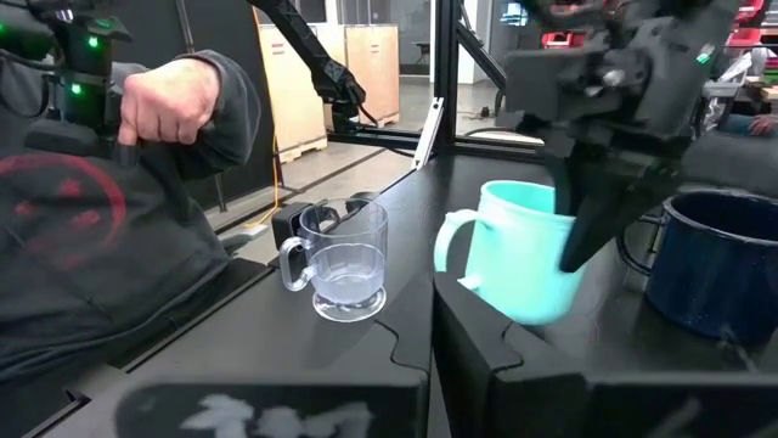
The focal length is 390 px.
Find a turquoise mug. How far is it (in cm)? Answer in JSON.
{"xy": [514, 275], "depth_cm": 28.5}
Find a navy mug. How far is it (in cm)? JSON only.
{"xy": [711, 290], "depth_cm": 29.3}
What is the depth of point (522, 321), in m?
0.303
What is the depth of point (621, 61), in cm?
18.9
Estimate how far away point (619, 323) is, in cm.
32.5
